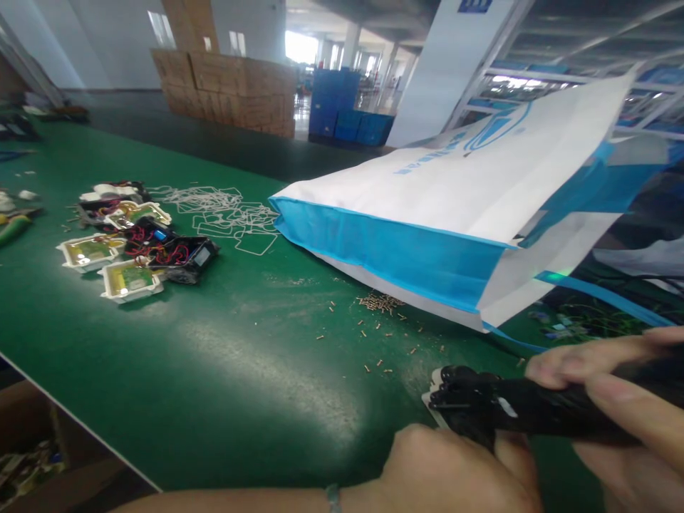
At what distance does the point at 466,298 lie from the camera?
0.23 m

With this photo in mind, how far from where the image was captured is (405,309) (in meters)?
0.35

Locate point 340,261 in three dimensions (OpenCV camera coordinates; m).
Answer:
(-0.004, 0.011, 0.351)

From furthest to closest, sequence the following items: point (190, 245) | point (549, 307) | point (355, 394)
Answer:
1. point (549, 307)
2. point (190, 245)
3. point (355, 394)

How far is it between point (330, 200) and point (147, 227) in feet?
1.04

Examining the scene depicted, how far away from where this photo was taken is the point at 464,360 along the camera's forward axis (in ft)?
1.00

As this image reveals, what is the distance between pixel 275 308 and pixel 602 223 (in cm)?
52.5

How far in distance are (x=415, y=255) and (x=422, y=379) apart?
19.3cm

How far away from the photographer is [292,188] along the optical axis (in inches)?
16.10

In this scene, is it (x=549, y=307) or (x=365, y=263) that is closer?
(x=365, y=263)

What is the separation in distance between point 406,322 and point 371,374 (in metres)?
0.11

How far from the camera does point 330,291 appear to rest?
1.161ft

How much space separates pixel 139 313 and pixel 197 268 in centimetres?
10.4

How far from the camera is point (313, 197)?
348mm

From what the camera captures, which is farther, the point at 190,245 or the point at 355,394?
the point at 190,245

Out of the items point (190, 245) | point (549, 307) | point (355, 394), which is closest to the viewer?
point (355, 394)

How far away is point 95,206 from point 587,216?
854 millimetres

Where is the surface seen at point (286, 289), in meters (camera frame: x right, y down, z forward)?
(-0.087, 0.068, 0.341)

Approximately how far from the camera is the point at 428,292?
0.25 m

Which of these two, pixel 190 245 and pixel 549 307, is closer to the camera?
pixel 190 245

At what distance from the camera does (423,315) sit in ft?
1.16

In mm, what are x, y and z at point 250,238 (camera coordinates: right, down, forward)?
(-180, -47, 424)

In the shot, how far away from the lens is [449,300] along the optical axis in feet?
0.78
